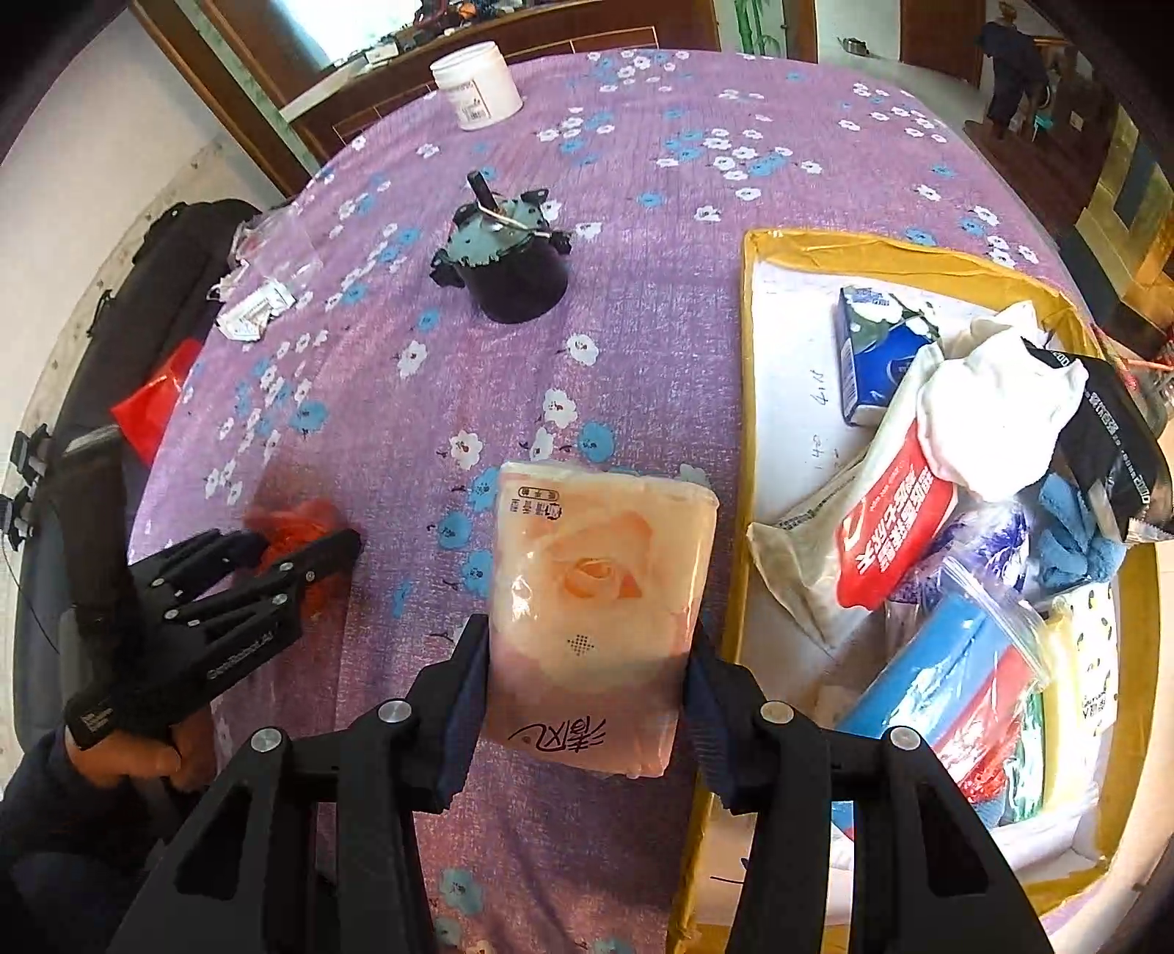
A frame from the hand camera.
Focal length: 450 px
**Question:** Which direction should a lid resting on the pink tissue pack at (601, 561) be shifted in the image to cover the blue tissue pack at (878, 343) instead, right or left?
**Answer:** right

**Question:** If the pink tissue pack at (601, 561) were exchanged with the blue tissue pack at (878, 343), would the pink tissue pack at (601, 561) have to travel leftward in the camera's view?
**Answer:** no

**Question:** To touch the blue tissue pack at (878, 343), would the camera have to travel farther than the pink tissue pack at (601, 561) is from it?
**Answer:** yes

